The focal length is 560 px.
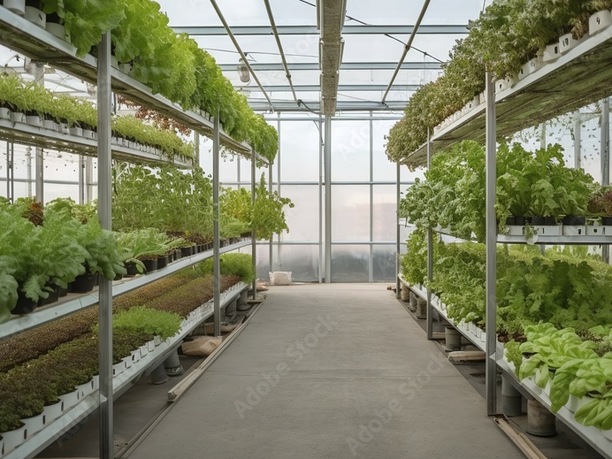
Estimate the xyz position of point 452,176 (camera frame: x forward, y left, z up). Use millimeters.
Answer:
(4986, -1312, 475)

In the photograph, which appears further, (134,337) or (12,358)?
(134,337)

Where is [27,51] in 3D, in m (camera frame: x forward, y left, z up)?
(2.99, 1.45, 0.93)

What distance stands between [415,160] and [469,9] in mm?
2946

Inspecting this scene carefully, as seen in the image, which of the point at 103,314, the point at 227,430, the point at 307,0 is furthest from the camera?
the point at 307,0

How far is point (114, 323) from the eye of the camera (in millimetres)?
4536

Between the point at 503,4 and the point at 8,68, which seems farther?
the point at 8,68

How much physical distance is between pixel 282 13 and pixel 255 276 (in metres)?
4.14

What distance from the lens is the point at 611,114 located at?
23.1 ft

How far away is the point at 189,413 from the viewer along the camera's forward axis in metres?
4.23

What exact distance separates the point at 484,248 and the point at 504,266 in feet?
6.45

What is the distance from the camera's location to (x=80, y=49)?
9.62 ft

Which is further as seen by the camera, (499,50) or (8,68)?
(8,68)

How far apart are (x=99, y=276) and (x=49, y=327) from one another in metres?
1.49

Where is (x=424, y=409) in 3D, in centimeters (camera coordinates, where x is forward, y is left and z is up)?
(427, -91, -136)

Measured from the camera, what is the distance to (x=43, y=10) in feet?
8.90

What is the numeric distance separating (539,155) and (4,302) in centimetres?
335

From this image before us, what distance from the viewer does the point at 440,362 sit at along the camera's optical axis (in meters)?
5.67

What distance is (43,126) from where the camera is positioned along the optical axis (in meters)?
4.07

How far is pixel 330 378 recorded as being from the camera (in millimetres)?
5077

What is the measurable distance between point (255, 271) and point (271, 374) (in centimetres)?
437

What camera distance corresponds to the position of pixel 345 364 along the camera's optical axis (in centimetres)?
557

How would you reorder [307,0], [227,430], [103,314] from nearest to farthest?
1. [103,314]
2. [227,430]
3. [307,0]
